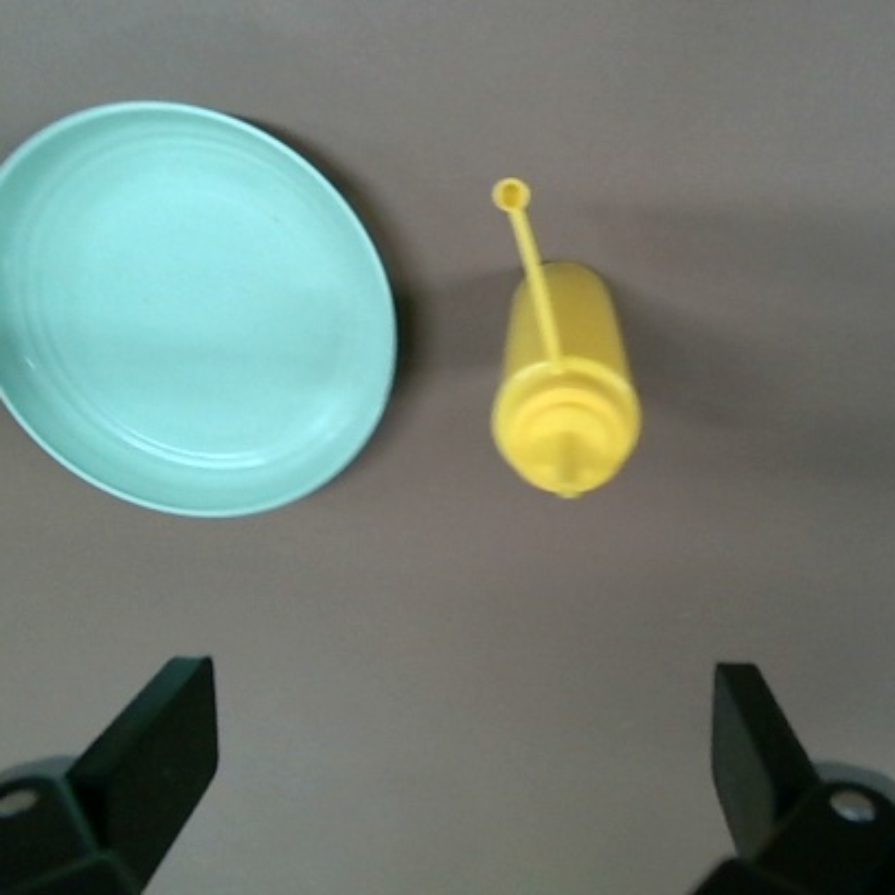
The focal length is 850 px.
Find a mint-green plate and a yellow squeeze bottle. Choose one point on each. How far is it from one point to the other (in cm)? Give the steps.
Mint-green plate: at (180, 301), depth ~ 40.7 cm
Yellow squeeze bottle: at (564, 422), depth ~ 26.7 cm
Difference across the image ~ 18.5 cm
Depth difference = 40.7 - 26.7 = 14.0 cm
Distance = sqrt(difference across the image**2 + depth difference**2) = sqrt(18.5**2 + 14.0**2) = 23.2 cm
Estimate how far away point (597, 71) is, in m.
0.373
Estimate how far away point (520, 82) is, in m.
0.375
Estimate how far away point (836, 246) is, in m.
0.398
